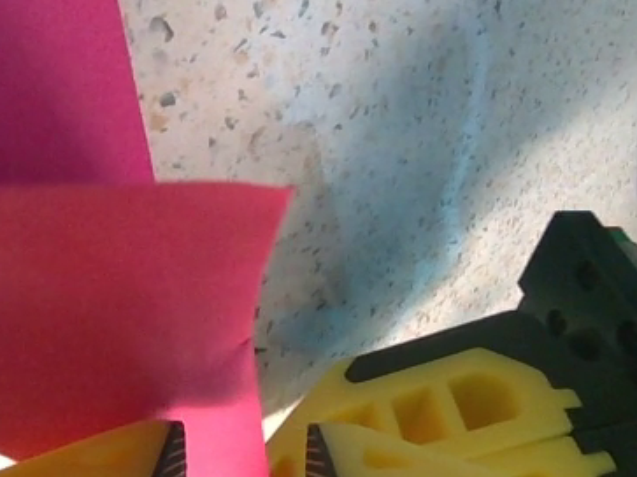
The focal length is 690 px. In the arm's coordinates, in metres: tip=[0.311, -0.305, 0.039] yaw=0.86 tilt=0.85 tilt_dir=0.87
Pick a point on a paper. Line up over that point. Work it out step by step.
Paper: pixel (39, 318)
Where the gripper would land: (194, 417)
Gap right in the image ~ -0.017 m
Gap up in the image ~ 0.023 m
Image right, in the arm's axes = (cos(yaw), sin(yaw)) = (cos(0.86), sin(0.86)) = (0.652, 0.758)
Image up, in the arm's axes = (-sin(yaw), cos(yaw)) = (-0.758, 0.652)
Move = gap right * image right + gap up * image up = -0.017 * (0.652, 0.758) + 0.023 * (-0.758, 0.652) = (-0.029, 0.002) m
Target = tip + move = (0.311, -0.305) + (-0.029, 0.002) = (0.282, -0.303) m
Length of the move = sqrt((-0.029)**2 + 0.002**2) = 0.029 m
Lined up before the move (within 0.02 m)? 0.029 >= 0.02, so no
